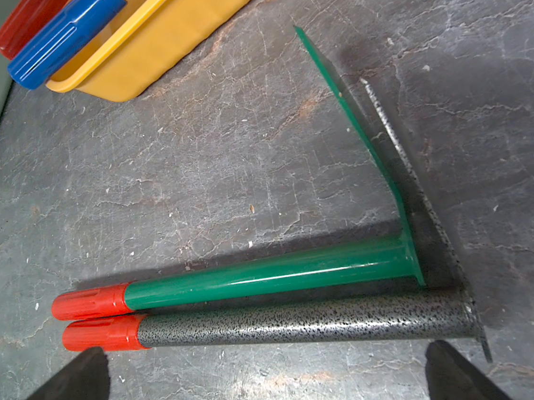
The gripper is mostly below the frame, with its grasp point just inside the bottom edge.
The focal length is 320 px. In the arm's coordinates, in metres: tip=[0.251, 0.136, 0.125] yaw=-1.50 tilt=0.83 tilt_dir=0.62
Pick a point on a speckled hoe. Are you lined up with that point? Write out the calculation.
Speckled hoe: at (298, 322)
Where the gripper would land, going straight down: (347, 327)
Gap right in the picture ≈ -0.029 m
Gap up in the picture ≈ 0.000 m
Picture right, in the arm's axes = (cos(yaw), sin(yaw)) = (cos(-1.50), sin(-1.50)) = (0.071, -0.997)
Picture up, in the arm's axes = (-sin(yaw), cos(yaw)) = (0.997, 0.071)
Move = gap right · picture right + gap up · picture up = -0.029 · (0.071, -0.997) + 0.000 · (0.997, 0.071) = (-0.002, 0.029) m
Goal = tip + move = (0.251, 0.136) + (-0.002, 0.029) = (0.249, 0.165) m
Distance to move = √((-0.002)² + 0.029²) = 0.029 m
Lined up (within 0.02 m)? 0.029 ≥ 0.02, so no
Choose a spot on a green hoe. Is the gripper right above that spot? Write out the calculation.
Green hoe: at (258, 278)
Where the gripper would land, going straight down: (347, 327)
Gap right in the picture ≈ -0.060 m
Gap up in the picture ≈ 0.022 m
Picture right, in the arm's axes = (cos(yaw), sin(yaw)) = (cos(-1.50), sin(-1.50)) = (0.071, -0.997)
Picture up, in the arm's axes = (-sin(yaw), cos(yaw)) = (0.997, 0.071)
Move = gap right · picture right + gap up · picture up = -0.060 · (0.071, -0.997) + 0.022 · (0.997, 0.071) = (0.018, 0.061) m
Goal = tip + move = (0.251, 0.136) + (0.018, 0.061) = (0.269, 0.197) m
Distance to move = √(0.018² + 0.061²) = 0.064 m
Lined up (within 0.02 m)? 0.064 ≥ 0.02, so no
